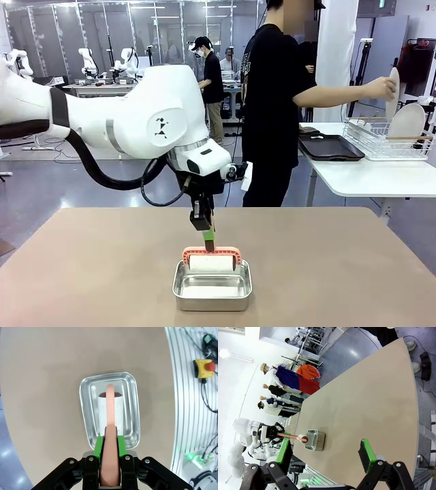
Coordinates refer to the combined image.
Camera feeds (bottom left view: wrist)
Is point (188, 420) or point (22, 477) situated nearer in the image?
point (188, 420)

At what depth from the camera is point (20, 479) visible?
5.039 feet

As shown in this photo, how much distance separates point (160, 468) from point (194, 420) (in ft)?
1.696

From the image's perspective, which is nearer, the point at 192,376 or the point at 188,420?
the point at 192,376

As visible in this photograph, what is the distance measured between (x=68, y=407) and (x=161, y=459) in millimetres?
332

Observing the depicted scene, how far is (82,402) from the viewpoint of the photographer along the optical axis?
0.899 ft

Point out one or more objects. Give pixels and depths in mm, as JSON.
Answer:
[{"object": "pan", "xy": [131, 412], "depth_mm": 324}, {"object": "pink roller handle", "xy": [110, 407], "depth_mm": 168}]

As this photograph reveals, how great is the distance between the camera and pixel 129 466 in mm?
91

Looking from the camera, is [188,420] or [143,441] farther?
[188,420]

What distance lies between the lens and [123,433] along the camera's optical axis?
1.116ft

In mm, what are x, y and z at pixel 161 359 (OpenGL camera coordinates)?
(140, 137, -293)

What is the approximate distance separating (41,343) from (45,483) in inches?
14.79

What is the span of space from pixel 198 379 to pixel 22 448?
78.1 cm

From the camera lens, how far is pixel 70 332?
0.950 ft

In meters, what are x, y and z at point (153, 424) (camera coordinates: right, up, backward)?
(0.128, -0.041, -0.333)

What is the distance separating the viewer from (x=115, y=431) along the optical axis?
0.150 m

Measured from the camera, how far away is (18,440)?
374 millimetres

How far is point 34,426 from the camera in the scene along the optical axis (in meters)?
0.355
